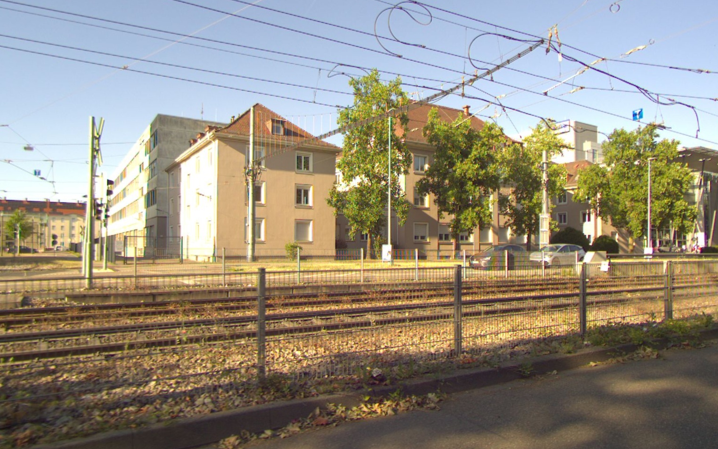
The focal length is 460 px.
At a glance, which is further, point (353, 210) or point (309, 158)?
point (309, 158)

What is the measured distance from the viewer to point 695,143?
81.1m

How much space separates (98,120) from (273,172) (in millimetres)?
28023

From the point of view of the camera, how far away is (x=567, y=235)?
58.3m

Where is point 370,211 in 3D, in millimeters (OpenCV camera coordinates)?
(905, -1034, 38493)

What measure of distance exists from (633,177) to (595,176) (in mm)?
4318

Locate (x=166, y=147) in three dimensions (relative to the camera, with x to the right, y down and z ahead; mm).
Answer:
(-25610, -9744, 60426)

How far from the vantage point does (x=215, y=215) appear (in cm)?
3686

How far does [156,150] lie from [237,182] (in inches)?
1101

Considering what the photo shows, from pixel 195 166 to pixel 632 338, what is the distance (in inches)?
1637

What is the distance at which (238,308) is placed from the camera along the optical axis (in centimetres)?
928

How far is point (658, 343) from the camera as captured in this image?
692 cm

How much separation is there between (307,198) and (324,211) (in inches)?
78.3

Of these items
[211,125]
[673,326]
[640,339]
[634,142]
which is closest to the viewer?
[640,339]

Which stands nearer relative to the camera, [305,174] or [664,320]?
[664,320]

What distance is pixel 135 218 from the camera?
74.1 meters

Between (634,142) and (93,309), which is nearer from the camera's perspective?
(93,309)

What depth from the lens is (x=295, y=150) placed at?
4117 centimetres

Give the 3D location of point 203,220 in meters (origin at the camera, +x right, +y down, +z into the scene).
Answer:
(-13.57, -0.28, 39.63)

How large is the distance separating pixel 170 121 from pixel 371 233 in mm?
32006

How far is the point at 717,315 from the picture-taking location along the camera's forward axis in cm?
861

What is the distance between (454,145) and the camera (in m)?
43.8

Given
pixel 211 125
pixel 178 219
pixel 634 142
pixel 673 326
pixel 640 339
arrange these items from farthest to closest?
pixel 634 142 → pixel 178 219 → pixel 211 125 → pixel 673 326 → pixel 640 339
